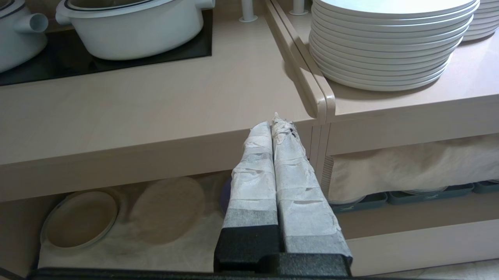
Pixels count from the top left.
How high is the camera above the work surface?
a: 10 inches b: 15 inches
a
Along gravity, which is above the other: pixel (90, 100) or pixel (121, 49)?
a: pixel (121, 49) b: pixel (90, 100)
a
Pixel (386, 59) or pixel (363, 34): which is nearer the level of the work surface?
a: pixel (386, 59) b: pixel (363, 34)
a
